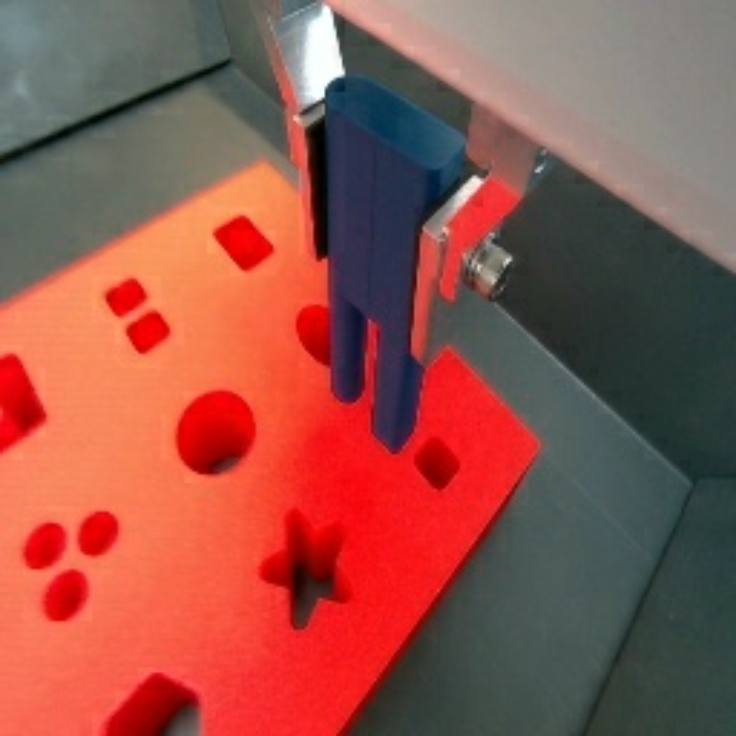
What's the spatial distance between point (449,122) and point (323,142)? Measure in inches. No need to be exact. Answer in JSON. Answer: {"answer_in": 9}
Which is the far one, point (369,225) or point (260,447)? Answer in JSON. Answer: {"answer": "point (260,447)"}
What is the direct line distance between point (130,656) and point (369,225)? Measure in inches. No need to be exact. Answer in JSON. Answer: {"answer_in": 6}
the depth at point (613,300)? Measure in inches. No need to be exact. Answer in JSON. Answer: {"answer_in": 11}
